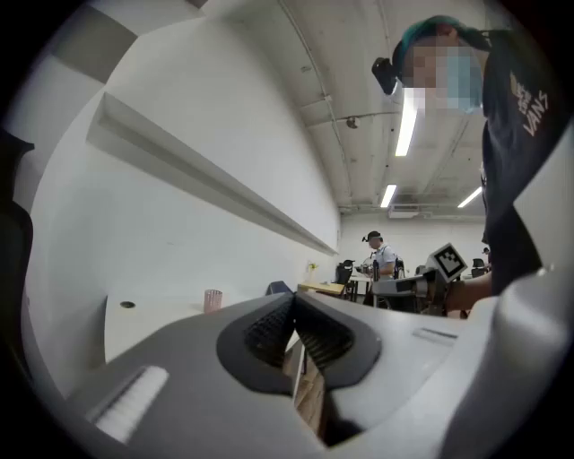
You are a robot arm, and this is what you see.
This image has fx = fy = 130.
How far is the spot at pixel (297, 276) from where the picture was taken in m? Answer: 1.82 m
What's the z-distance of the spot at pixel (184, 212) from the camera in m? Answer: 0.62 m
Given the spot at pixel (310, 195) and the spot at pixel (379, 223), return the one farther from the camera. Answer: the spot at pixel (379, 223)
